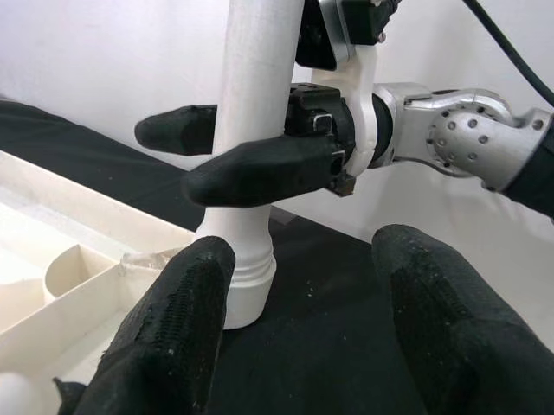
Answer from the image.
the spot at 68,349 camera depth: 17.7 cm
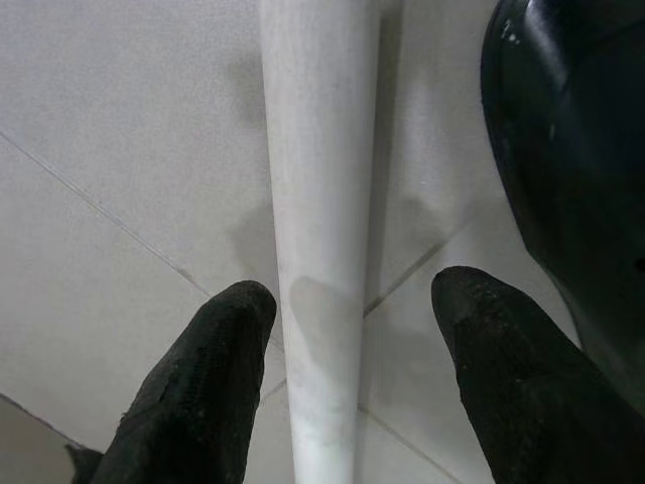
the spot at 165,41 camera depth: 12.1 cm
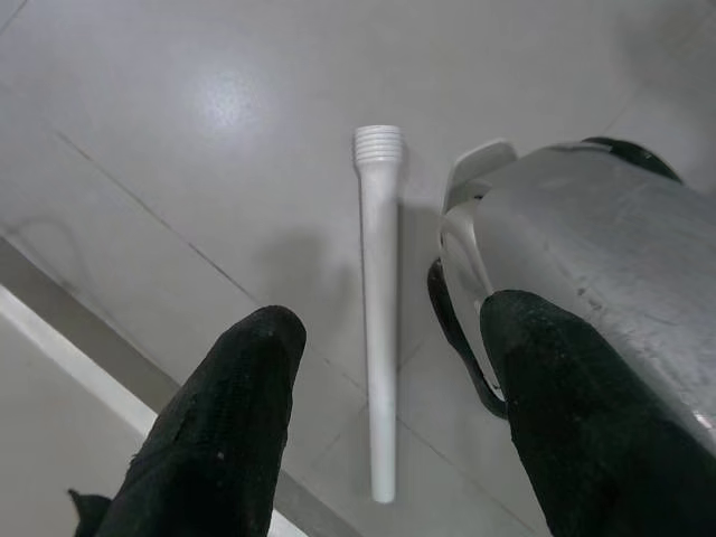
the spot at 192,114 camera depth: 49.9 cm
